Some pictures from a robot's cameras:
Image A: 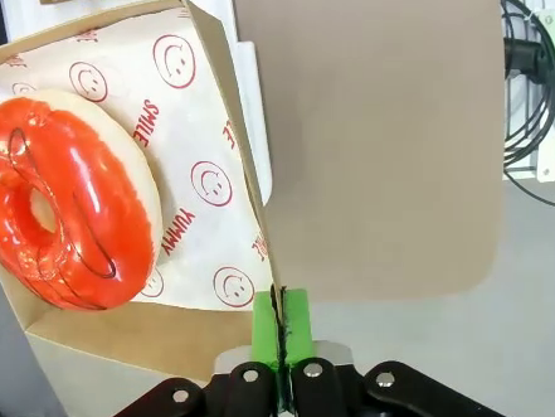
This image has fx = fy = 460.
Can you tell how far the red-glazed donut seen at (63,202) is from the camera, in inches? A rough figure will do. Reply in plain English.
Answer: 5 inches, roughly.
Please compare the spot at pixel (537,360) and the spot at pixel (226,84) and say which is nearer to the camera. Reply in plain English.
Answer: Looks like the spot at pixel (226,84).
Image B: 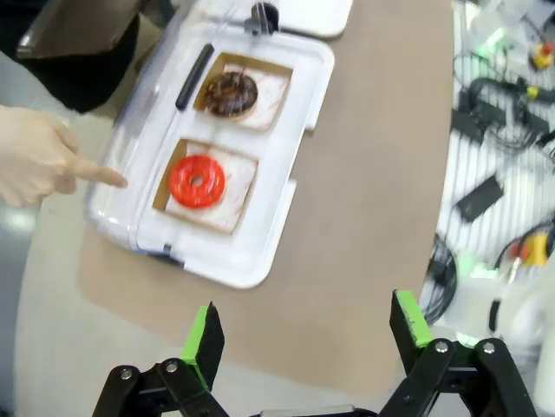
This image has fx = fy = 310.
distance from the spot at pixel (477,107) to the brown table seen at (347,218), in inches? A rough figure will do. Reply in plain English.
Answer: Approximately 20 inches.
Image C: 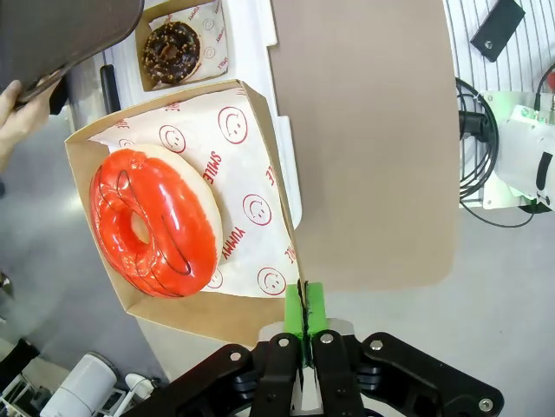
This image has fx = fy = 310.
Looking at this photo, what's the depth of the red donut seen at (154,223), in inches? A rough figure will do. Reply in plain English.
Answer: Its depth is about 6 inches.
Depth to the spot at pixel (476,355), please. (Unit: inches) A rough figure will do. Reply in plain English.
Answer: The depth is 47 inches.
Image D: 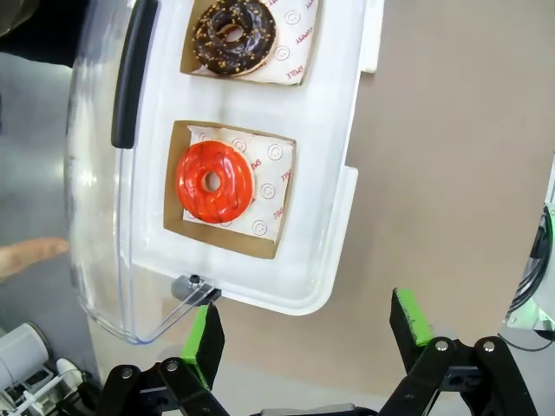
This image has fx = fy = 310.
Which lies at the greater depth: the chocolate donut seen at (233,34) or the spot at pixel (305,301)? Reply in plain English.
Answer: Probably the spot at pixel (305,301).
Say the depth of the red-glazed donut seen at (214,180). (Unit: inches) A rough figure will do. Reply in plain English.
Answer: Estimated at 14 inches.
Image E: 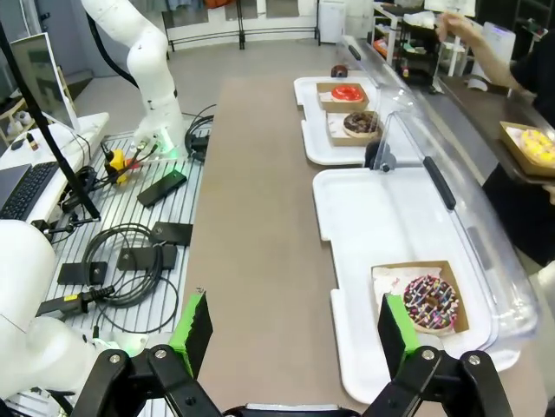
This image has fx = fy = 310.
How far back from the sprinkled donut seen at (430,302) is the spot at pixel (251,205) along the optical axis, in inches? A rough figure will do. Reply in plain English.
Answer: The spot at pixel (251,205) sits 8 inches further back.
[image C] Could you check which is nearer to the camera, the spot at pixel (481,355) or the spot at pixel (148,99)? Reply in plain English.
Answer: Pretty sure it's the spot at pixel (148,99).
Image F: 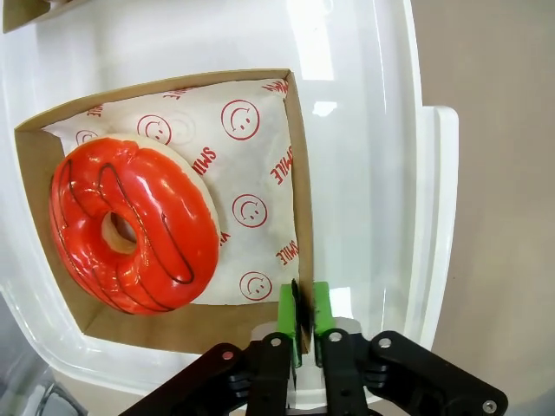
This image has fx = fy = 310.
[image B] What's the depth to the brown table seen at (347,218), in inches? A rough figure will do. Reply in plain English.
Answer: The brown table seen at (347,218) sits about 19 inches away.
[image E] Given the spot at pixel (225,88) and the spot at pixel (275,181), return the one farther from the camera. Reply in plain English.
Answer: Looks like the spot at pixel (225,88).
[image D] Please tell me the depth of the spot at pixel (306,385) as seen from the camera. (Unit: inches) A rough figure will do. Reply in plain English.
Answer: The depth is 17 inches.
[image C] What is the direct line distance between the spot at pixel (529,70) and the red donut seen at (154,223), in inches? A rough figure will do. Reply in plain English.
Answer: Just about 27 inches.
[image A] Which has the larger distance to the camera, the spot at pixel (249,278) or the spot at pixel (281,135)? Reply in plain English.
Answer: That's the spot at pixel (281,135).
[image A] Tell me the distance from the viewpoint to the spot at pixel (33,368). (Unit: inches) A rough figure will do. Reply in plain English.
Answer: Roughly 80 inches from the viewpoint.
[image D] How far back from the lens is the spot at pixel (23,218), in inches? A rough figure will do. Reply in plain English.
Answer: Around 70 inches.
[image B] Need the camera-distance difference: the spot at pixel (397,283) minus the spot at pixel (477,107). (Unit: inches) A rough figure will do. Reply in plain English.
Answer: Something like -7 inches.
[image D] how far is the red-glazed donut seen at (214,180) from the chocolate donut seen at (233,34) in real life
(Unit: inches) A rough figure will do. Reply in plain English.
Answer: My estimate is 7 inches.
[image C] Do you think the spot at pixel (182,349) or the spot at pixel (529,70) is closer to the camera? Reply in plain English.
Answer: The spot at pixel (529,70) is nearer.
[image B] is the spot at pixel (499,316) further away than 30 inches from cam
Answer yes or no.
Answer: no
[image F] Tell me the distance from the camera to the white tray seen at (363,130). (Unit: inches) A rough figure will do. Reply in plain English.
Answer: Estimated at 5 inches.
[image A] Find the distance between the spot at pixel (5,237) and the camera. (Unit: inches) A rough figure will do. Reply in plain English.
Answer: Roughly 6 inches.
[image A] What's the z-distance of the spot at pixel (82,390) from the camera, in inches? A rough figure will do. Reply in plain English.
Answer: The spot at pixel (82,390) sits about 80 inches away.
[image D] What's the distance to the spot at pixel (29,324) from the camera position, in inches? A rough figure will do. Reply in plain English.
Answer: Depth: 80 inches.
